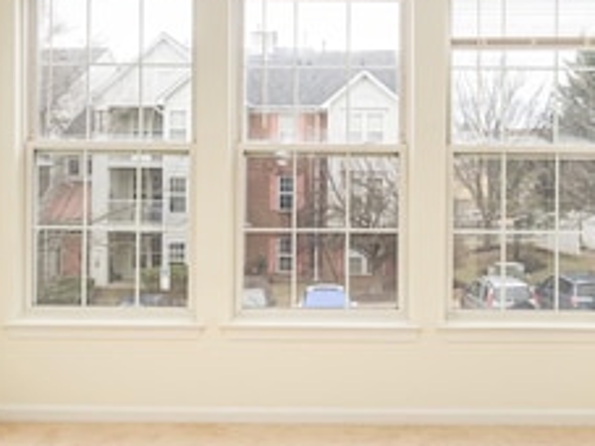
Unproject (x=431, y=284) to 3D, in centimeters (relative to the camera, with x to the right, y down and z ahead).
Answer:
(65, 29, 399)

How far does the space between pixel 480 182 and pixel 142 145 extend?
1.67 m

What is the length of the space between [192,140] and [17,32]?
99cm

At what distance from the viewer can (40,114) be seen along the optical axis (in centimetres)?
403

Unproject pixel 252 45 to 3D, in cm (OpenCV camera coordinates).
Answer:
(-22, -88, 398)

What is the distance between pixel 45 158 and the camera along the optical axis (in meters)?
4.02

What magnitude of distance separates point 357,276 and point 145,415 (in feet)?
4.00

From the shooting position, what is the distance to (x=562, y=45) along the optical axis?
13.0 ft

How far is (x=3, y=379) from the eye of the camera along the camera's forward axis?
158 inches

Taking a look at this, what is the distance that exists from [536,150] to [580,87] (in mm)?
388

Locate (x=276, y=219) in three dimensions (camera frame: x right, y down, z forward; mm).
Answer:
(-103, -30, 4062)

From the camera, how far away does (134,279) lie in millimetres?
4057

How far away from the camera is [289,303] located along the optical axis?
4090 mm

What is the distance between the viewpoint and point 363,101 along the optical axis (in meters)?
3.99

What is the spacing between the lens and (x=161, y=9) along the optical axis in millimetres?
3955

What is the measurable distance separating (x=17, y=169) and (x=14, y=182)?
65 mm

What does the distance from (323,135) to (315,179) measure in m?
0.22

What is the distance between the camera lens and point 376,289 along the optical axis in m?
4.08
